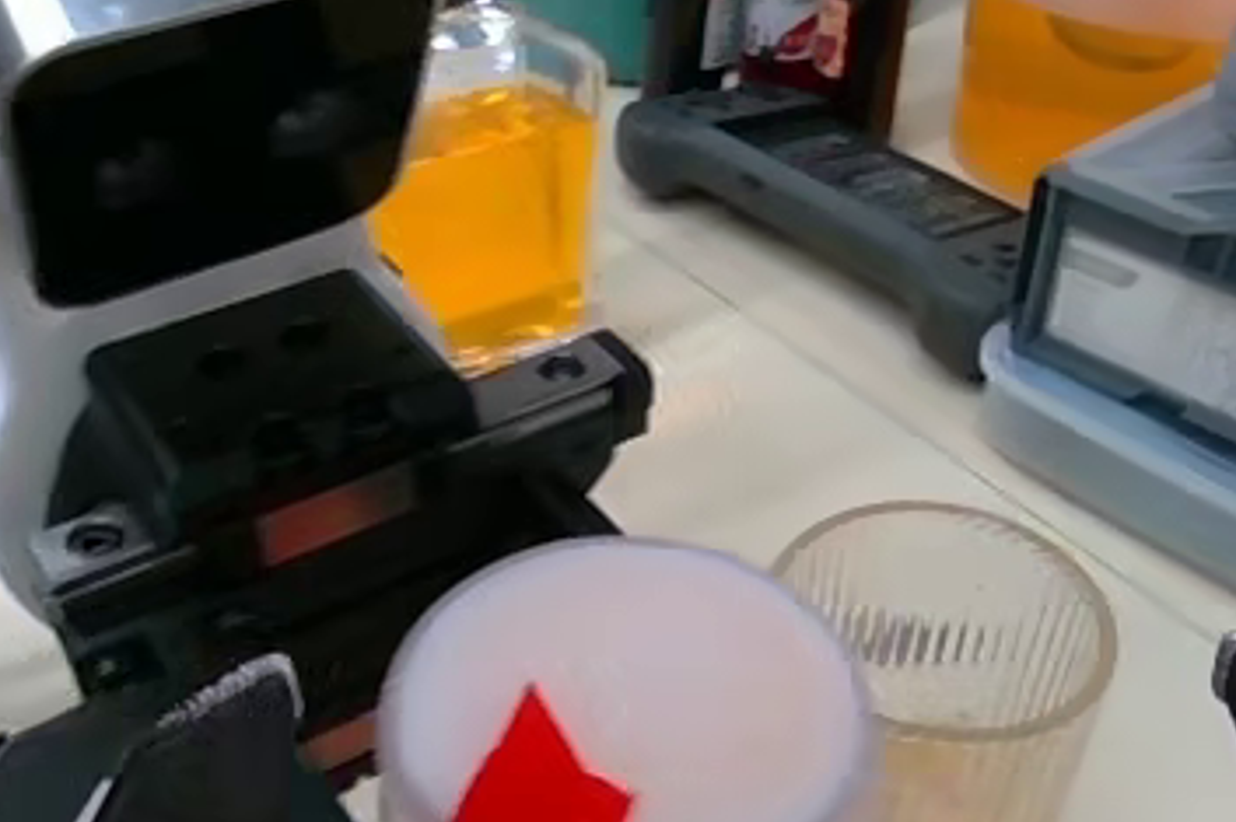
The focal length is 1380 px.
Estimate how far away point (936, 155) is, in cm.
63.1
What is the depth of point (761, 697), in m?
0.09
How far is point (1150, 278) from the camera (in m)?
0.40
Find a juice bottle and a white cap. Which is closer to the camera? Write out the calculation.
Juice bottle: at (481, 222), depth ≈ 42.3 cm
White cap: at (702, 694), depth ≈ 9.2 cm
Comparison: 9.2 < 42.3
Closer to the camera: white cap
